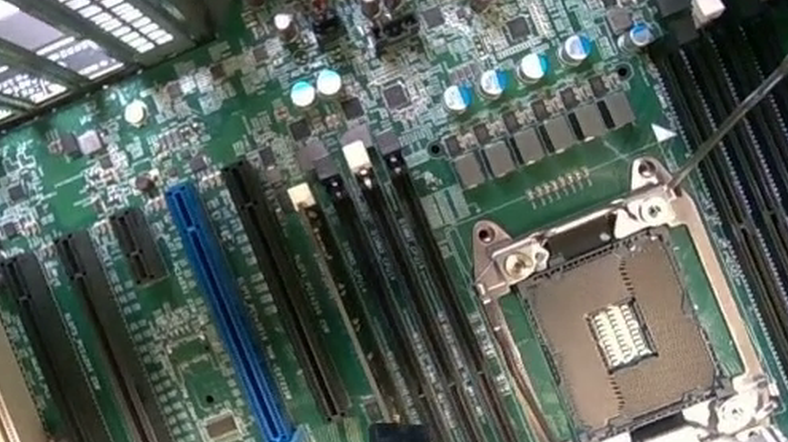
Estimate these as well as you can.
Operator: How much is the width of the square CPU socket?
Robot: Something like 4.9 centimetres.
